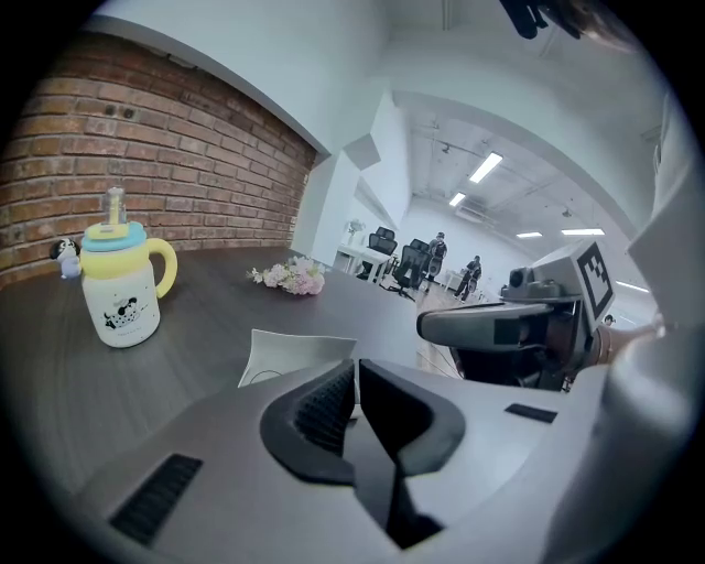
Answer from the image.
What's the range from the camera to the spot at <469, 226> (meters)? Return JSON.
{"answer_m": 4.225}
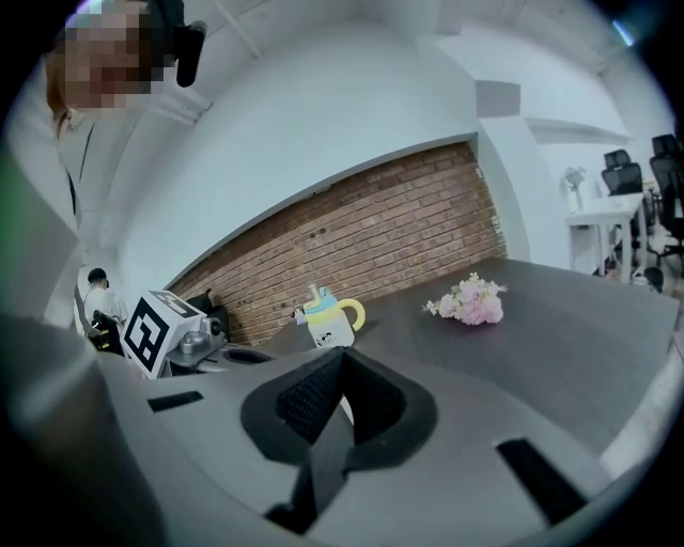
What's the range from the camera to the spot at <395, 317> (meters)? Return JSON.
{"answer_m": 0.522}
